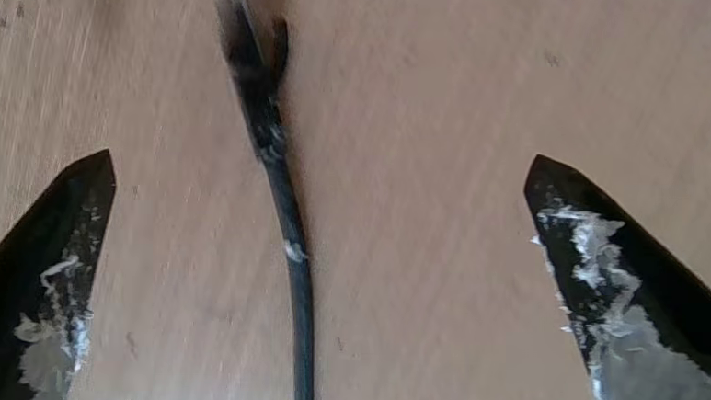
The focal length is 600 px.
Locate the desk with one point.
510,46
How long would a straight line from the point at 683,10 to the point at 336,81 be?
I'd say 4.0 in.
